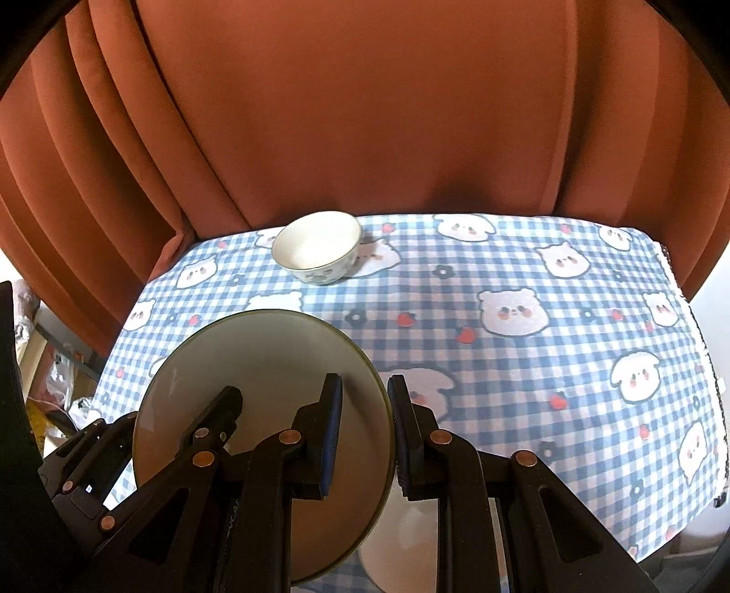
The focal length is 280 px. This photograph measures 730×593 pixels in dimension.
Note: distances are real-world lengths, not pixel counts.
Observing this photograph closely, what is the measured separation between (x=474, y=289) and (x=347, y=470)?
32.3 centimetres

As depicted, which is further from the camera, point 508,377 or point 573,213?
point 573,213

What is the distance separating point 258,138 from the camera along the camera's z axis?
1.186 feet

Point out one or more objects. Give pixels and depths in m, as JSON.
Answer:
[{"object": "blue-and-white checked cloth", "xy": [525, 283], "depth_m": 0.361}]

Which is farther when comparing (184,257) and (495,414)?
(184,257)

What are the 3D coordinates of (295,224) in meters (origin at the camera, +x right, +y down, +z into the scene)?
(-0.102, -0.133, 0.400)

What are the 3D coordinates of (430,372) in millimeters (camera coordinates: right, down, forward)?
(77, 67, 307)

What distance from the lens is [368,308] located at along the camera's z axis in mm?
374

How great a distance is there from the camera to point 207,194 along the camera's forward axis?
1.428 ft

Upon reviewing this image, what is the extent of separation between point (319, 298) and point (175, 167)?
36.1 centimetres

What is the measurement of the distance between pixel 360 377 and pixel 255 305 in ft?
1.122

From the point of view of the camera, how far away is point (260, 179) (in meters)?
0.433

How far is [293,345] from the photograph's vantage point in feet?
0.430

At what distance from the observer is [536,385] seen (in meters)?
0.273

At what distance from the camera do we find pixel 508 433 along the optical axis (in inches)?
9.79

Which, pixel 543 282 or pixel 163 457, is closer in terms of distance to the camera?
pixel 163 457

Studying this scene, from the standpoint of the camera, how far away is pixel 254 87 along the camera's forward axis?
285 millimetres

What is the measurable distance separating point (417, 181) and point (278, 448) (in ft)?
1.488
